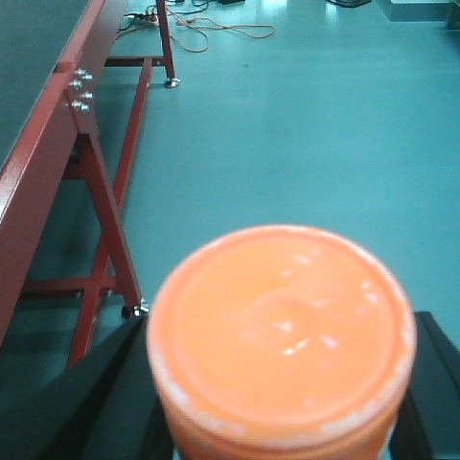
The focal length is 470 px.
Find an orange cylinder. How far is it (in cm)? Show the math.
Position in the image: (282, 326)
Endpoints: (147, 342), (415, 342)
Apparent size = 415 - 147 = 268 px
Physical size ~ 5.1 cm
Depth = focal length * physical size / apparent size = 470 * 5.1 / 268 = 8.9 cm
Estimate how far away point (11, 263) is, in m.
0.595
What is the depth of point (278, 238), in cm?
10.7
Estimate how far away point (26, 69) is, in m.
0.849
